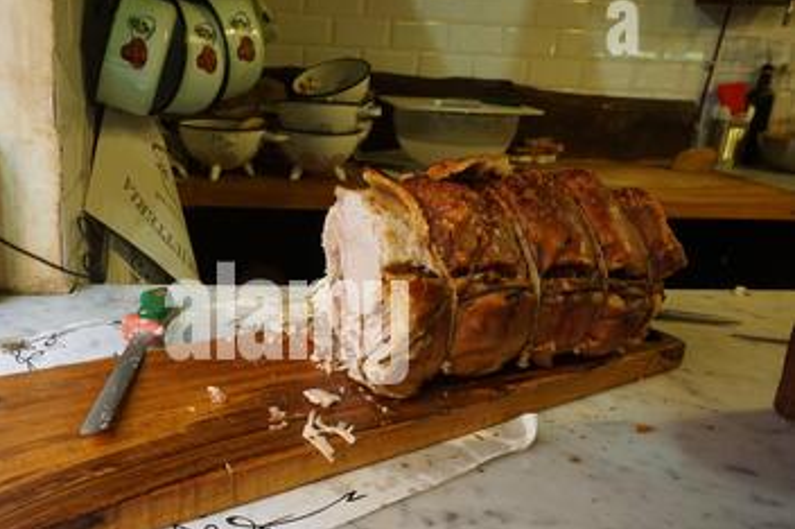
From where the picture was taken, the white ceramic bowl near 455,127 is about 7.0 ft away.
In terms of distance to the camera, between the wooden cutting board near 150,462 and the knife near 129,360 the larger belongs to the knife.
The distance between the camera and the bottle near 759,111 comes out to 8.7 ft.
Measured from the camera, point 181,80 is 5.3 ft away.
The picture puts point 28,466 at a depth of 3.1 ft.
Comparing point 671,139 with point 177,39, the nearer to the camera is point 177,39.
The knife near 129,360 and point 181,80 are 2.0 ft apart.
